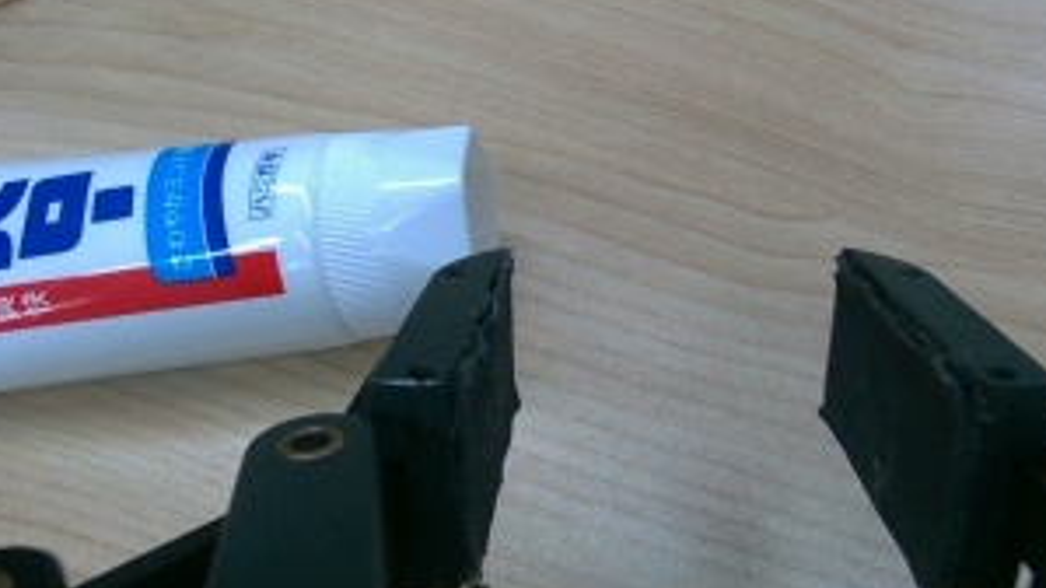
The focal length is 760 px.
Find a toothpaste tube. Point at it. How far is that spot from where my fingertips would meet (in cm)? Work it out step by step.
Where the fingertips would meet: at (667, 303), depth ≈ 11.2 cm
Toothpaste tube: at (117, 264), depth ≈ 12.8 cm
Ahead = object depth - fingertip depth = 12.8 - 11.2 = 1.6 cm
Right of the fingertips ≈ -9.2 cm
Down from the fingertips ≈ -0.6 cm
Straight-line distance = √(ahead² + right² + down²) = √(1.6² + (-9.2)² + (-0.6)²) = 9.4 cm
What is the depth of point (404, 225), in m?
0.128
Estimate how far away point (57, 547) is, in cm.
13.3
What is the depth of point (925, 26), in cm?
20.8
